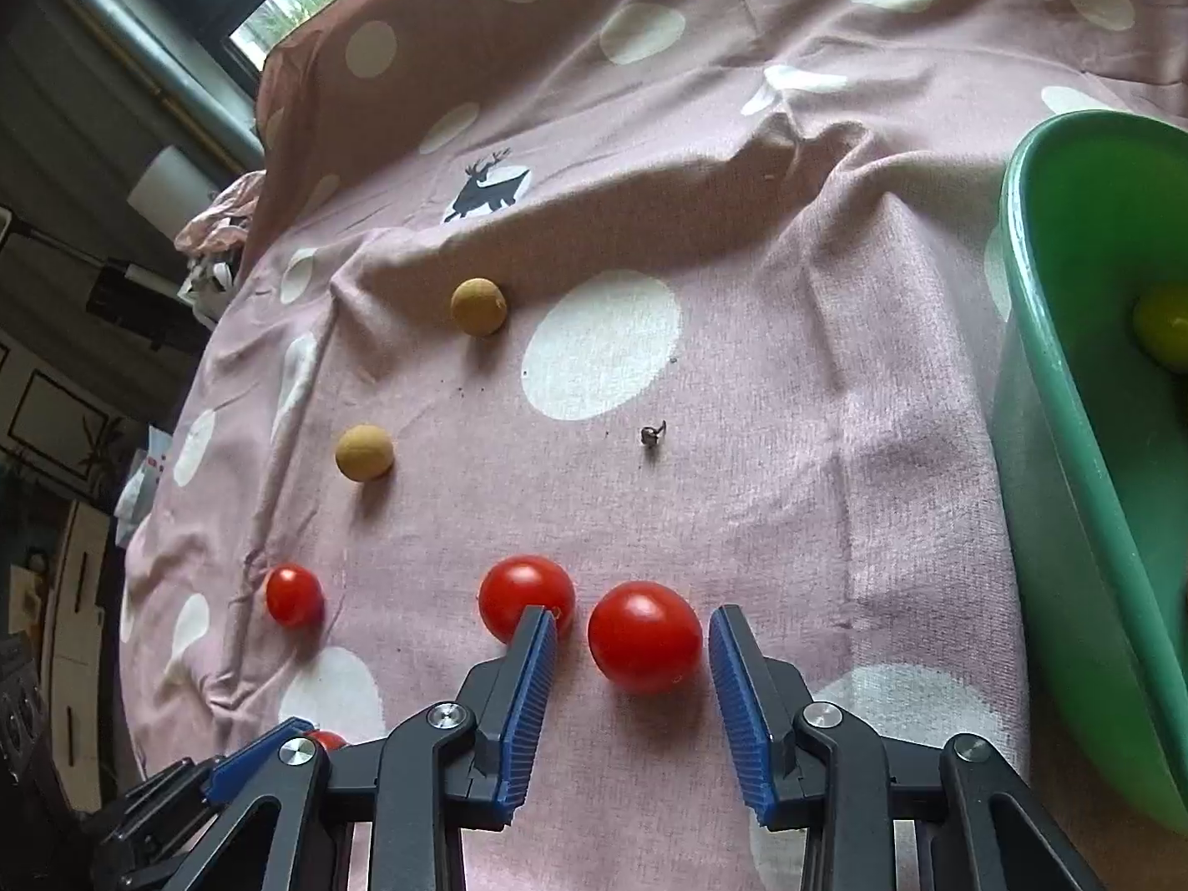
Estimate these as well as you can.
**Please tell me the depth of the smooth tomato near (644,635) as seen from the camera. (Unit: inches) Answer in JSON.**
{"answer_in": 4.7}

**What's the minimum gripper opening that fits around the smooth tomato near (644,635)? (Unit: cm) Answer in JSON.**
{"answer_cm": 2.7}

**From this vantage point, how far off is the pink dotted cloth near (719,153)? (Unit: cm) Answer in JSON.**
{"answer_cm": 17.0}

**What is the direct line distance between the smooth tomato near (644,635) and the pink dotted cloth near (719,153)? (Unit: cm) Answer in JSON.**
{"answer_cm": 17.7}

